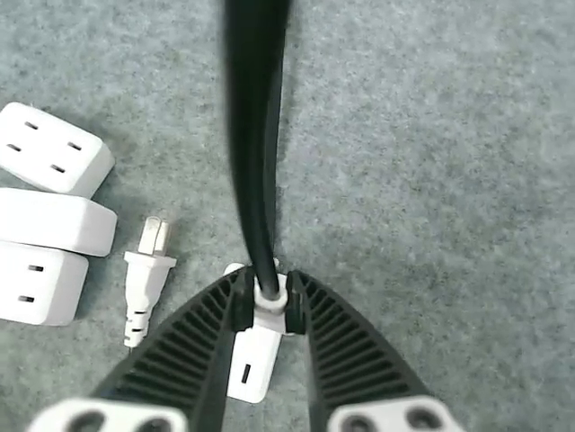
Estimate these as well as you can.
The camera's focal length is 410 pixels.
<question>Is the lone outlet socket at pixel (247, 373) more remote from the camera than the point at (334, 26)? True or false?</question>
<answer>False.</answer>
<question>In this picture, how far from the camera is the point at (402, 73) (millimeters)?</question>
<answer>214 mm or so.</answer>
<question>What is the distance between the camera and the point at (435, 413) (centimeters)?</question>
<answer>Estimated at 7.4 cm.</answer>
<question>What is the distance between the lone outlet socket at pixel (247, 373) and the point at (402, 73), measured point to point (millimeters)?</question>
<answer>Around 165 mm.</answer>
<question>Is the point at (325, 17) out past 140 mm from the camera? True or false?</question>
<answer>True.</answer>
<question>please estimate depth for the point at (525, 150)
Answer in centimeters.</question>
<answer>Roughly 20.3 cm.</answer>
